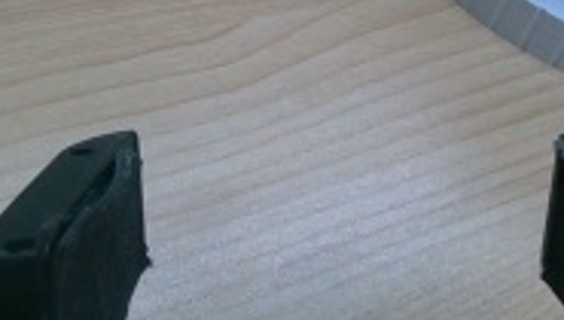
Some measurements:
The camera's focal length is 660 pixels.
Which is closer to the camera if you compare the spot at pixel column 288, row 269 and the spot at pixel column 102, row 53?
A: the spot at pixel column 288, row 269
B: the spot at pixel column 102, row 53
A
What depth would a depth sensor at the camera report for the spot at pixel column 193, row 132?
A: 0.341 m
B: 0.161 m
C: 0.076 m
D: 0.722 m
B
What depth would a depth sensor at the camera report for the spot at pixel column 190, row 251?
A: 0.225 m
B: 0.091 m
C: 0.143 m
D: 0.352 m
C
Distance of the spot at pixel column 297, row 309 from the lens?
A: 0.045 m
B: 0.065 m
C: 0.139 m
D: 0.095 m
C
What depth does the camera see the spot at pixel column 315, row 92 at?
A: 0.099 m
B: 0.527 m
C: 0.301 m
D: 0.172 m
D
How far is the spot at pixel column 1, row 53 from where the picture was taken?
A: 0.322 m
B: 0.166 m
B
